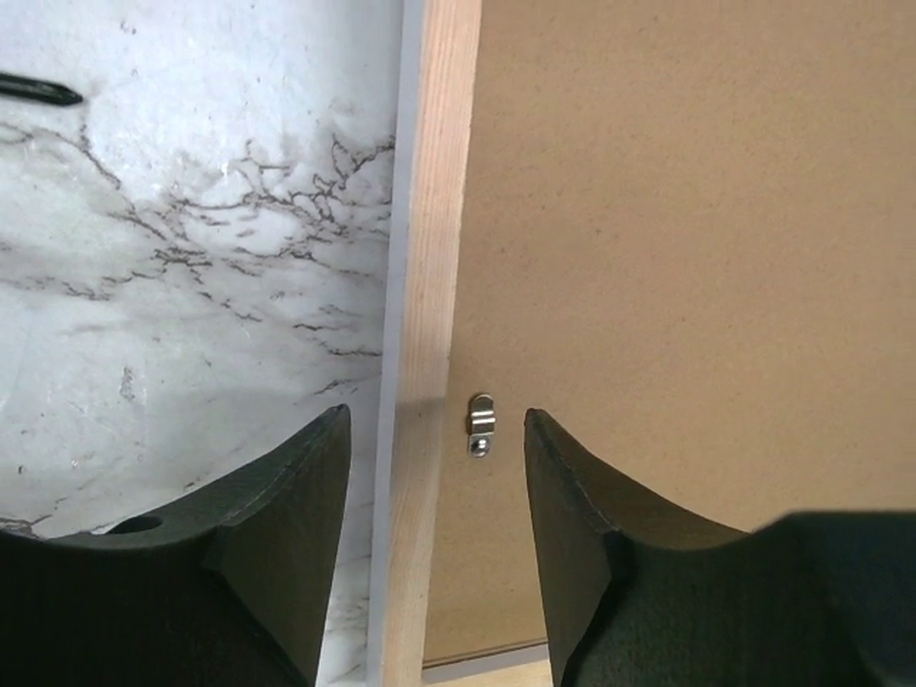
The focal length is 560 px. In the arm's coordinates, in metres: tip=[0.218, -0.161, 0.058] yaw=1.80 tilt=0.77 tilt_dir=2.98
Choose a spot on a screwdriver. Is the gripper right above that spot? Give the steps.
Screwdriver: at (65, 96)
Spot straight below the gripper: (420, 405)
Offset right in the image: about -0.086 m
Offset up in the image: about 0.084 m
Image right, in the arm's axes = (cos(yaw), sin(yaw)) = (cos(1.80), sin(1.80)) = (-0.227, 0.974)
Image up, in the arm's axes = (-sin(yaw), cos(yaw)) = (-0.974, -0.227)
Move = offset right * image right + offset up * image up = -0.086 * (-0.227, 0.974) + 0.084 * (-0.974, -0.227) = (-0.062, -0.103) m
New position = tip + move = (0.218, -0.161) + (-0.062, -0.103) = (0.156, -0.264) m
Distance to move = sqrt((-0.062)^2 + (-0.103)^2) = 0.120 m
Lined up (within 0.02 m)? 0.120 >= 0.02, so no
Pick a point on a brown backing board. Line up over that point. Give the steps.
Brown backing board: at (689, 265)
Spot straight below the gripper: (420, 405)
Offset right in the image: about 0.096 m
Offset up in the image: about 0.039 m
Image right, in the arm's axes = (cos(yaw), sin(yaw)) = (cos(1.80), sin(1.80)) = (-0.227, 0.974)
Image up, in the arm's axes = (-sin(yaw), cos(yaw)) = (-0.974, -0.227)
Move = offset right * image right + offset up * image up = 0.096 * (-0.227, 0.974) + 0.039 * (-0.974, -0.227) = (-0.060, 0.085) m
New position = tip + move = (0.218, -0.161) + (-0.060, 0.085) = (0.158, -0.076) m
Distance to move = sqrt((-0.060)^2 + 0.085^2) = 0.104 m
Lined up already (within 0.02 m)? 0.104 >= 0.02, so no
